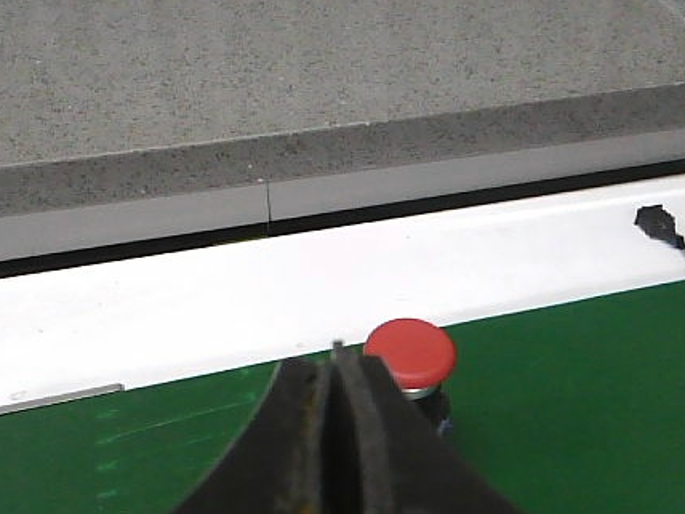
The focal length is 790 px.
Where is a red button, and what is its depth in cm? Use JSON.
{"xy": [408, 359], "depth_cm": 34.8}
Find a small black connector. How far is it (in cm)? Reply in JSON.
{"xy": [656, 220], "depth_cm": 60.8}
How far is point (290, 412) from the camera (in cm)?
9.2
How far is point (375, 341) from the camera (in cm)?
35.8
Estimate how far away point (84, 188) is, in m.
0.553
